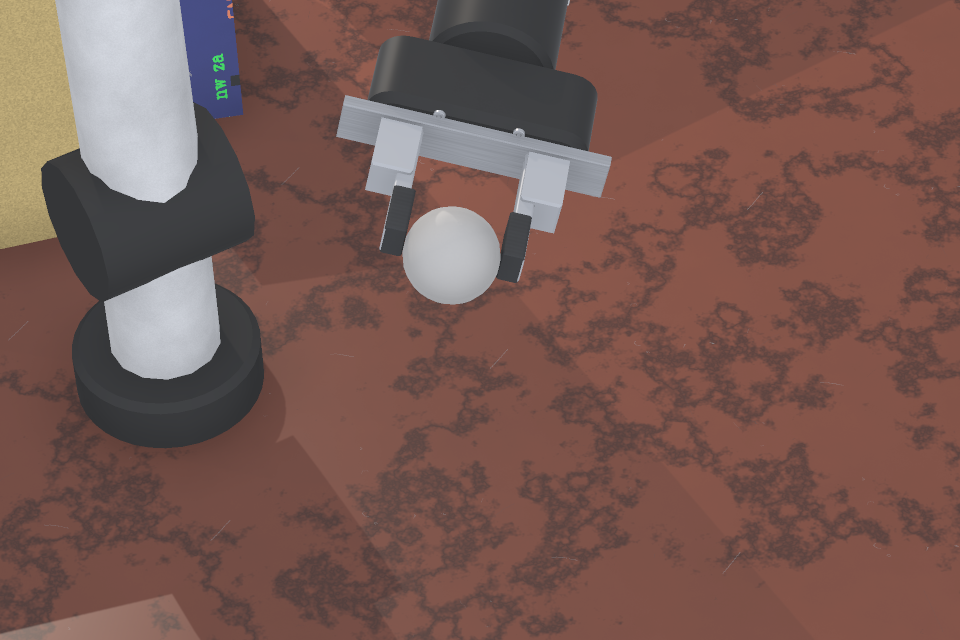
Which object, the surface at (226, 114) or the ball located at (451, 255), has more distance to the camera?
The surface at (226, 114)

Depth of the surface at (916, 210) from the viewer, in centimeters?
194 centimetres

Estimate the distance between the camera and the surface at (186, 22). Answer in centimeters.
195 centimetres

Measure the straight-line distance from the ball located at (451, 255) to the surface at (186, 22). Answer in centimeters.
61 centimetres

How far is the surface at (20, 79) from where the picture was taken, in centimeters?
185 centimetres

